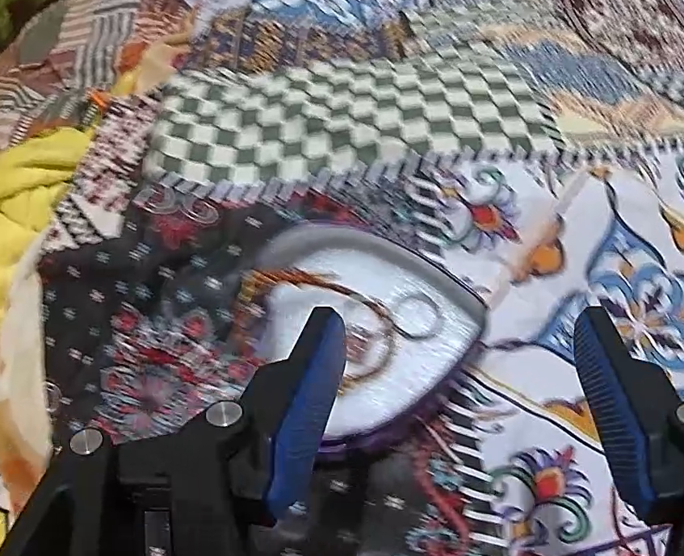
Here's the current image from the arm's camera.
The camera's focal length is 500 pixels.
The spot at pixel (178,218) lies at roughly 10.1 inches from the camera.
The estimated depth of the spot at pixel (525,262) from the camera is 9.3 inches.
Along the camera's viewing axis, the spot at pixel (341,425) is 7.1 inches out.
